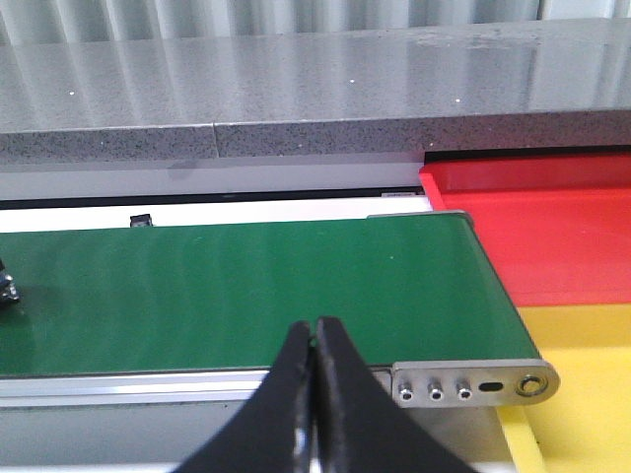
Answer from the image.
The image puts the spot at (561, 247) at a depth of 43.8cm.
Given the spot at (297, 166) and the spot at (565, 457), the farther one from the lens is the spot at (297, 166).
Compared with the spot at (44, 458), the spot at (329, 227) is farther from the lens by 8.1cm.
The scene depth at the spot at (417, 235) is 34.5cm.
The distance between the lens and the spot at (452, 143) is 50.2cm.
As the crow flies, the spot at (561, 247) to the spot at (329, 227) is 22.4cm.
